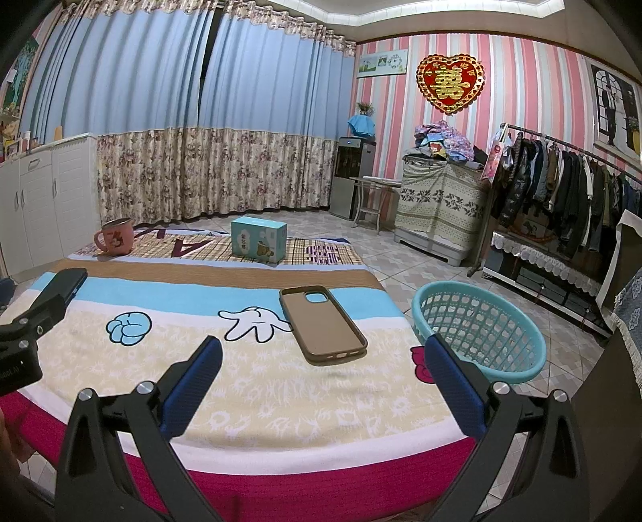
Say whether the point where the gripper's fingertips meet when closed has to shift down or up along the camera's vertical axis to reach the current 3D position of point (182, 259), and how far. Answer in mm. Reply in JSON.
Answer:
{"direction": "up", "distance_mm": 43}

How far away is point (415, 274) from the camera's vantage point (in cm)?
170.7

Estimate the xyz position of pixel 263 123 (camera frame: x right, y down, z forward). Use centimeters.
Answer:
(-64.3, -154.7, 236.5)

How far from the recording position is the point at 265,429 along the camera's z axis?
16.6 centimetres

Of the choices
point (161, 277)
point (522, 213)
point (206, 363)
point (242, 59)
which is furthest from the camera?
point (242, 59)

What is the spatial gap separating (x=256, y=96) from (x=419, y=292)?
2.714 m

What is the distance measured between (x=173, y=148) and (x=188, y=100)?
1.637 ft

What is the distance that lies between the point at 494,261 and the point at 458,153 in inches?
37.66

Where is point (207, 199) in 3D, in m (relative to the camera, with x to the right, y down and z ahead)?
(-1.200, -0.667, 2.341)

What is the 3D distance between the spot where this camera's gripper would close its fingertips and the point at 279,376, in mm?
127

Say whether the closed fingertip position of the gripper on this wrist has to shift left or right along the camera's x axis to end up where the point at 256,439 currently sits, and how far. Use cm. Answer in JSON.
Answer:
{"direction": "left", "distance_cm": 5.3}

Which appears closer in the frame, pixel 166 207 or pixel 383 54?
pixel 166 207

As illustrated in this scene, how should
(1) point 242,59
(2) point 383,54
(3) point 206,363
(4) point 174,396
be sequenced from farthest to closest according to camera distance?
(2) point 383,54 > (1) point 242,59 > (3) point 206,363 > (4) point 174,396

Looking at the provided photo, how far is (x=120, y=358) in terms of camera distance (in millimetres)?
188

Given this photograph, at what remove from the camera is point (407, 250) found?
2.188 m

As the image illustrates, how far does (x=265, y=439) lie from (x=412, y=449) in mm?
121

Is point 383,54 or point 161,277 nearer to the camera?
point 161,277

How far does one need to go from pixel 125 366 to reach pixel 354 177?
9.465 ft

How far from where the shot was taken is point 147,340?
0.226 m

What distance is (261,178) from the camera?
104.18 inches

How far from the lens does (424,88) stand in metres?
2.132

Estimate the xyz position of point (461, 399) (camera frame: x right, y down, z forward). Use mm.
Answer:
(49, 48, 67)

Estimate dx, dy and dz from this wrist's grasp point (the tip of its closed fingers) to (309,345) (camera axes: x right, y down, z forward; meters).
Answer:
(-0.015, 0.055, 0.139)

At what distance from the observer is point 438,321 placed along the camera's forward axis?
17.38 inches

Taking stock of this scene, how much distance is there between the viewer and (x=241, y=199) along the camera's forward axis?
2607 millimetres

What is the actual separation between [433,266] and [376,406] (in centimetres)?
191.1

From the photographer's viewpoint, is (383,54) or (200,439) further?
(383,54)
